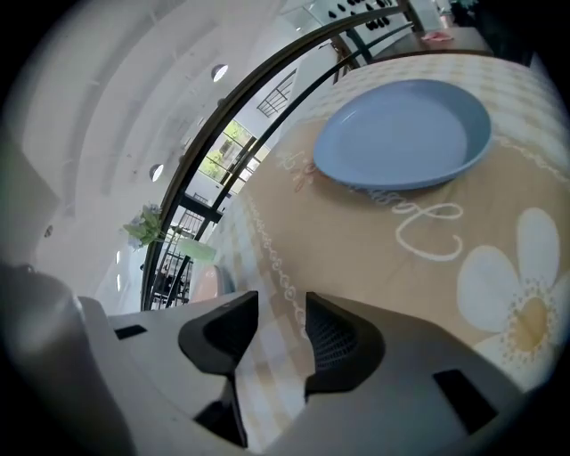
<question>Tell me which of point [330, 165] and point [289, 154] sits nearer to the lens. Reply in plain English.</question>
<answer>Point [330, 165] sits closer.</answer>
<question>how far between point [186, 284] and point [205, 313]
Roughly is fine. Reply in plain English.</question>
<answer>Close to 421 cm.</answer>
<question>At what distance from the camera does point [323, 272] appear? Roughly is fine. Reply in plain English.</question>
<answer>Point [323, 272] sits about 15 cm away.</answer>
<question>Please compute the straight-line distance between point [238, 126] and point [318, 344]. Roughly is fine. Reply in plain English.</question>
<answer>Estimated: 651 cm.</answer>
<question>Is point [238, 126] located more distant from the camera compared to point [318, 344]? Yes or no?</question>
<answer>Yes.</answer>
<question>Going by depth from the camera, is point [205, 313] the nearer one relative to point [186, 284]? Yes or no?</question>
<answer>Yes.</answer>
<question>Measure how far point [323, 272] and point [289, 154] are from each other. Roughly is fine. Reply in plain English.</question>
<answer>Estimated: 33 cm.</answer>
